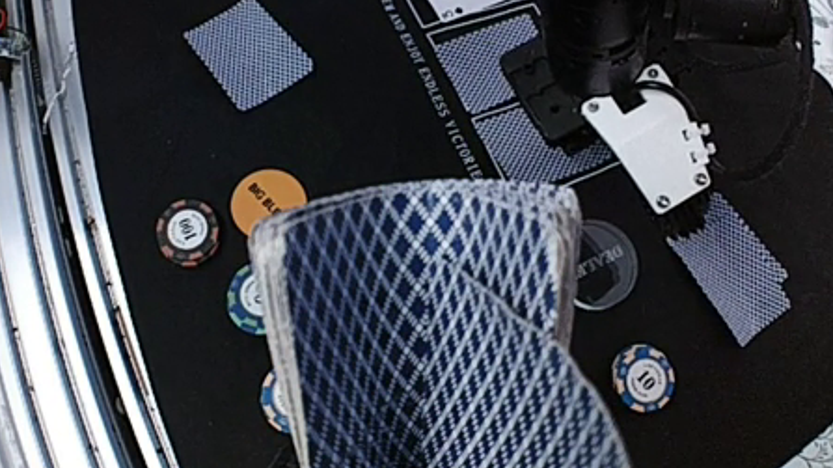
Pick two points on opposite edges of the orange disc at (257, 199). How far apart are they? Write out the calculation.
Actual size ≈ 4.7 cm
Endpoints: (232, 213), (296, 179)
Size in the image = √((296 − 232)² + (213 − 179)²) = 72 px
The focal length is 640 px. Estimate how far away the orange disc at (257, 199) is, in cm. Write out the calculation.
Distance = focal length × actual size ÷ size in the image = 640 × 4.7 ÷ 72 = 41.8 cm
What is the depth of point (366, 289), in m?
0.069
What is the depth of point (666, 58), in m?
0.344
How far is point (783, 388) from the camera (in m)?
0.375
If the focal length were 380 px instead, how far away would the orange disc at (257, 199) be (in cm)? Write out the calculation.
Distance = focal length × actual size ÷ size in the image = 380 × 4.7 ÷ 72 = 24.8 cm
